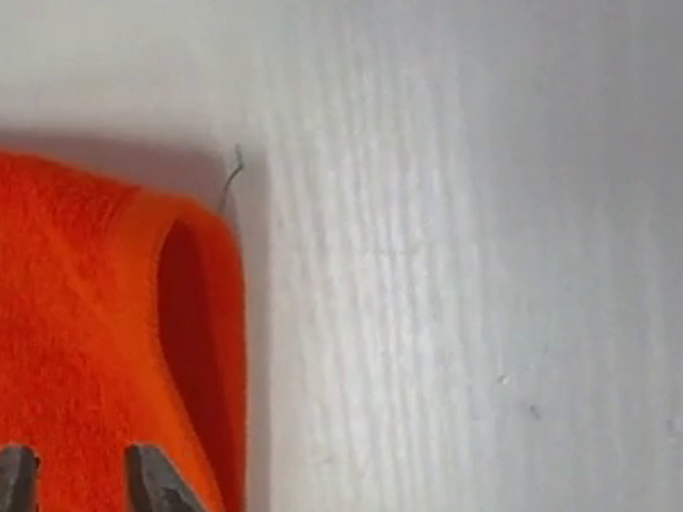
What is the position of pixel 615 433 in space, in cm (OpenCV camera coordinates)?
(5.4, 3.7, 21.8)

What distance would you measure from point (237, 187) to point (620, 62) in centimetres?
8.3

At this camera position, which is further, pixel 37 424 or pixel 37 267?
pixel 37 424

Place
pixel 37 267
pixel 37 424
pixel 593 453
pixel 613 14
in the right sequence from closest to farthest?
pixel 613 14
pixel 593 453
pixel 37 267
pixel 37 424

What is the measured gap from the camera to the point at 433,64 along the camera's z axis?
0.211 metres

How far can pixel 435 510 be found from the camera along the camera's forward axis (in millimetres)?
239

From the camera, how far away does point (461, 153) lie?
0.214 meters

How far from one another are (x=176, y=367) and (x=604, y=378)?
0.307 ft

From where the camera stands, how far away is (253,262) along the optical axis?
239 mm

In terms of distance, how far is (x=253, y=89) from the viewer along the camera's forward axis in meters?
0.227

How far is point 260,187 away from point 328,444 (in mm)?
65

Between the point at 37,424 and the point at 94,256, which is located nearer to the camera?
the point at 94,256

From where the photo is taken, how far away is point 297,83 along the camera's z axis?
0.223 m

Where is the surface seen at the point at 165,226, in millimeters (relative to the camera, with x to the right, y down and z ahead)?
(-39, -7, 219)

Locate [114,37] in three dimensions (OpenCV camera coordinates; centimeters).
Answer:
(-5.4, -5.3, 23.6)

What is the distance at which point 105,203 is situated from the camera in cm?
23.3

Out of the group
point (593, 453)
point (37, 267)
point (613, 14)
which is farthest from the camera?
point (37, 267)

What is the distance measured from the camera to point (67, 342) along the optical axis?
10.08 inches

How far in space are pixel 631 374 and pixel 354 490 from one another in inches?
2.76

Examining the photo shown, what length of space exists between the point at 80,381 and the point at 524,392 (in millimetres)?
113

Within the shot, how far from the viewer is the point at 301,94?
22.3cm

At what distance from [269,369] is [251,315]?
15 mm
